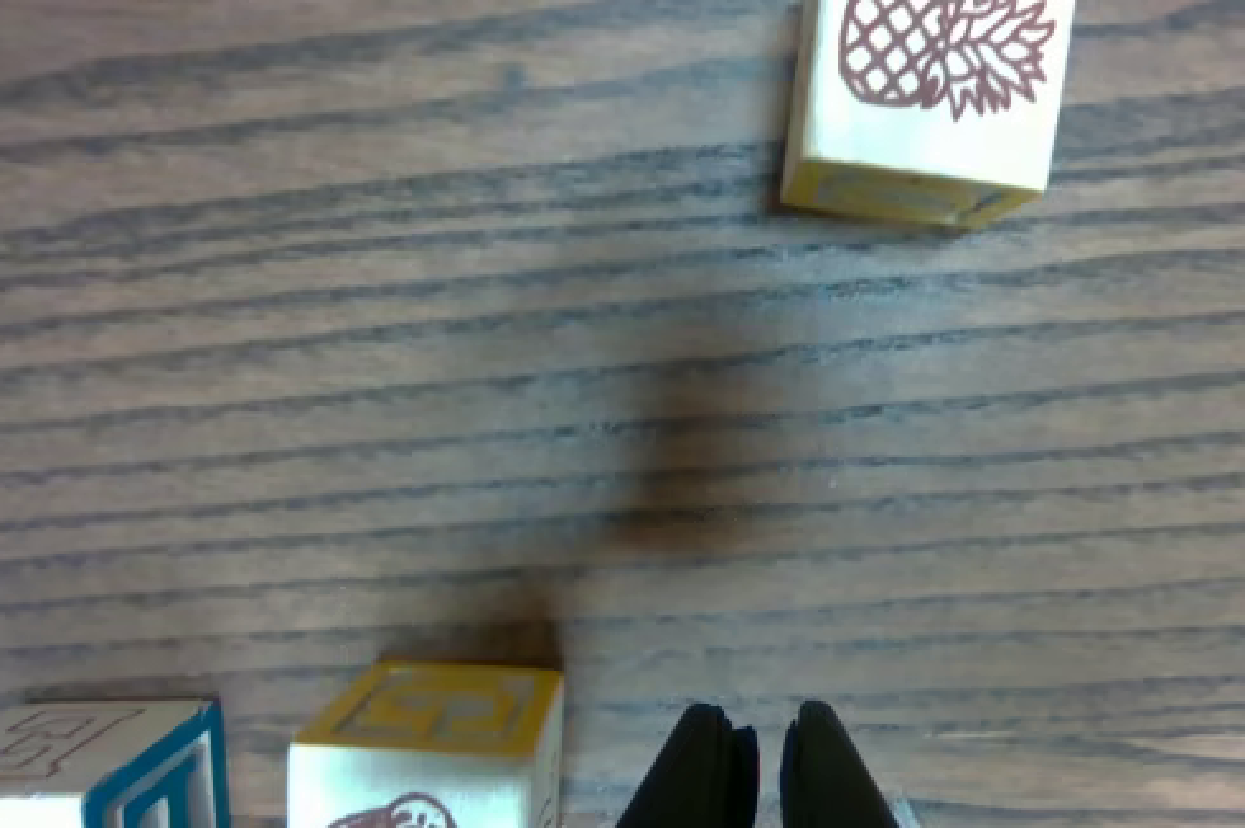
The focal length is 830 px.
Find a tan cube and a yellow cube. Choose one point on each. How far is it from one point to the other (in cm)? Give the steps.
Tan cube: at (428, 753), depth ≈ 10.3 cm
Yellow cube: at (931, 74), depth ≈ 9.5 cm
Offset in the image plane ≈ 10.1 cm
Depth offset = 10.3 − 9.5 = 0.8 cm
Distance = √(offset in the image plane² + depth offset²) = √(10.1² + 0.8²) = 10.1 cm
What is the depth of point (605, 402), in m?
0.13
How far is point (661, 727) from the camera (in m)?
0.13
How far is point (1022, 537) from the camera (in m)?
0.13
